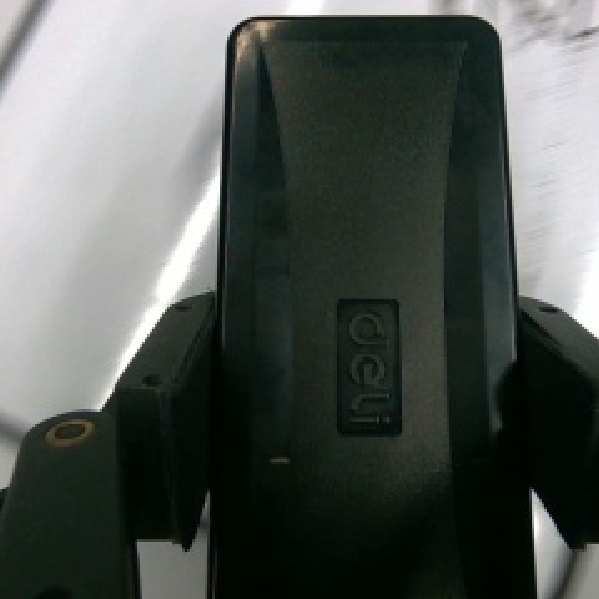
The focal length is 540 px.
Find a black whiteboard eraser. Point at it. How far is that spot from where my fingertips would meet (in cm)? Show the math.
Where the fingertips would meet: at (358, 335), depth ≈ 11.4 cm
Black whiteboard eraser: at (363, 310), depth ≈ 7.9 cm
Forward = object depth - fingertip depth = 7.9 - 11.4 = -3.5 cm
Right of the fingertips ≈ -0.2 cm
Down from the fingertips ≈ -0.6 cm
Straight-line distance = √(forward² + right² + down²) = √((-3.5)² + (-0.2)² + (-0.6)²) = 3.6 cm
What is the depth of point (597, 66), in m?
0.12
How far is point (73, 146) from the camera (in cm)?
13.2
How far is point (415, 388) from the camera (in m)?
0.08
